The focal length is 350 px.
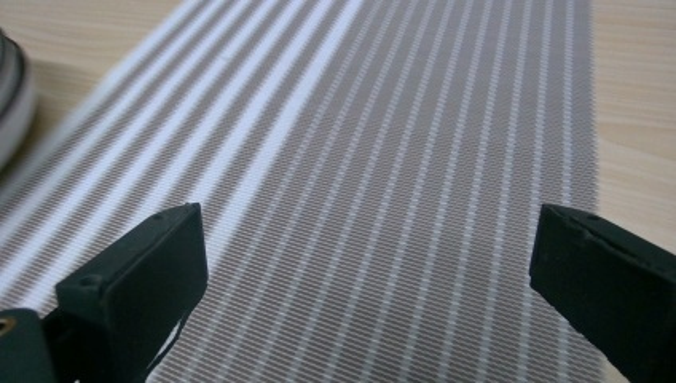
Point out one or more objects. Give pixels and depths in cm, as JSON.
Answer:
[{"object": "placemat", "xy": [383, 160], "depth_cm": 17.7}]

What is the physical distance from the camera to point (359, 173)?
0.17 metres

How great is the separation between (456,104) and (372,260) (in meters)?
0.10

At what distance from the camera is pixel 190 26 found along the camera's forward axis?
0.27 metres

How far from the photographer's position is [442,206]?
0.521ft

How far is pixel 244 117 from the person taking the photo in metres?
0.20

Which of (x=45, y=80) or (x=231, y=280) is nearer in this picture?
(x=231, y=280)

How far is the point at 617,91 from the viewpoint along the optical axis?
0.18m

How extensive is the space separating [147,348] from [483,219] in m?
0.14

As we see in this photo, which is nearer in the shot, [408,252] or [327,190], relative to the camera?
[408,252]

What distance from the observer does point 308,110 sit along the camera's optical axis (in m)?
0.20

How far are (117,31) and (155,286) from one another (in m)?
0.29

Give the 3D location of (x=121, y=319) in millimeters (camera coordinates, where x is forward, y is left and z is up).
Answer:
(58, 37, -22)

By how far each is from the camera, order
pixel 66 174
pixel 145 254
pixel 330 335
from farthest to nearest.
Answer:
1. pixel 66 174
2. pixel 330 335
3. pixel 145 254

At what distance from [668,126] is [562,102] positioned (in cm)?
4.8

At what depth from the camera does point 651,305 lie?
6.0cm

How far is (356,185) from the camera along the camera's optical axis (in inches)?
6.69

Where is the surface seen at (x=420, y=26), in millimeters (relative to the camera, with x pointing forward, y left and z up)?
(236, -56, 112)
